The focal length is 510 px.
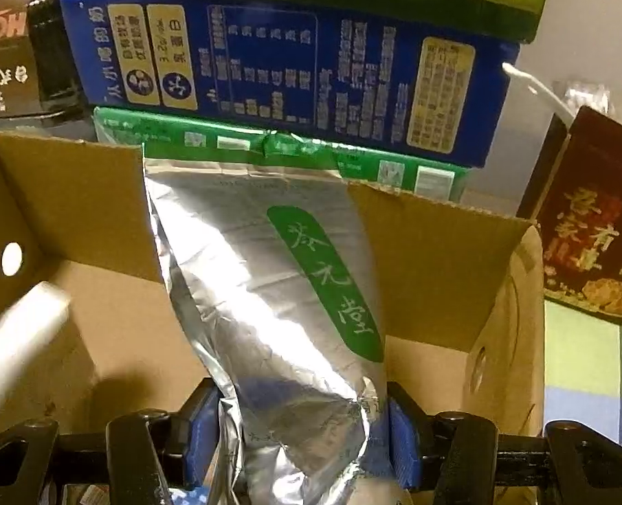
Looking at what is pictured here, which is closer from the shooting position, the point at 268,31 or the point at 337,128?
the point at 268,31

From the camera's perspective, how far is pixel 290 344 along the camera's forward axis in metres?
0.118

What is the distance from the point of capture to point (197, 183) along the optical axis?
141mm

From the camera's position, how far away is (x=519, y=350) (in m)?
0.205

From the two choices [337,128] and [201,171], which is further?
[337,128]

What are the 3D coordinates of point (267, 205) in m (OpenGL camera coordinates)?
(-0.012, 0.013, -0.140)

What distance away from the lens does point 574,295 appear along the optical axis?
1.105 ft

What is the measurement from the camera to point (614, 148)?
0.234m

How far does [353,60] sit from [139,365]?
23.2cm

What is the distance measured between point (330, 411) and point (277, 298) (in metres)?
0.030

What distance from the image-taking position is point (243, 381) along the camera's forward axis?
0.119 meters

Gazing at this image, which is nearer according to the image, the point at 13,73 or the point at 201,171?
the point at 201,171

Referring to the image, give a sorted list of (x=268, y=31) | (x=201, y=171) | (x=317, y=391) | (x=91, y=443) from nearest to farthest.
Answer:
1. (x=91, y=443)
2. (x=317, y=391)
3. (x=201, y=171)
4. (x=268, y=31)

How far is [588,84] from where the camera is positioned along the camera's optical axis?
0.257m

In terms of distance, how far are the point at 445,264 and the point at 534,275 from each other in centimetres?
6.0

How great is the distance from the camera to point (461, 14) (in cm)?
22.9

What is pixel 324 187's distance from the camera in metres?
0.149

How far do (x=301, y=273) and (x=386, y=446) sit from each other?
1.85 inches

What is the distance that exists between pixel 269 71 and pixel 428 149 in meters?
0.105

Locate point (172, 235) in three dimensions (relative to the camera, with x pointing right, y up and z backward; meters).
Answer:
(-0.037, 0.005, -0.135)

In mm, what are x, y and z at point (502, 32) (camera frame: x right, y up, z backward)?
(96, 110, -229)

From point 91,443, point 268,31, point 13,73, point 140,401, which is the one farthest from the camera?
point 13,73

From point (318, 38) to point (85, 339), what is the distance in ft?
0.819
